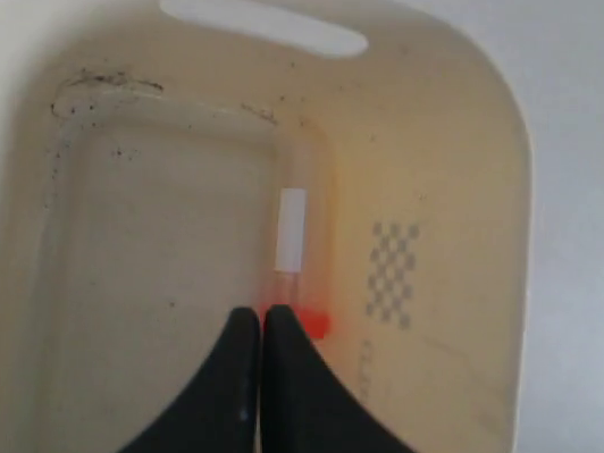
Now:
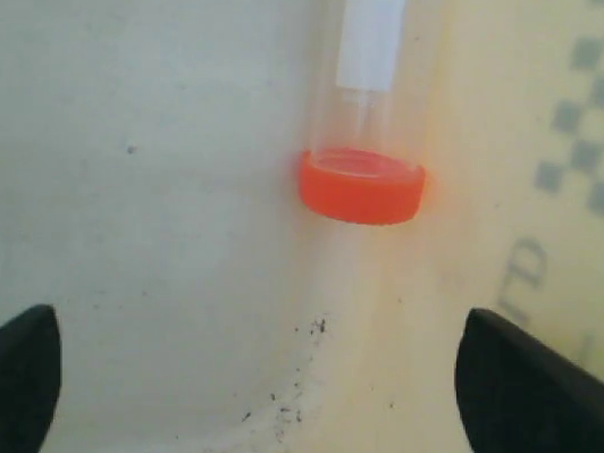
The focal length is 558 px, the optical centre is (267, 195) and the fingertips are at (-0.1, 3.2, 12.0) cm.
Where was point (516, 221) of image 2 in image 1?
[361, 332]
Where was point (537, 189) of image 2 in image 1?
[366, 315]
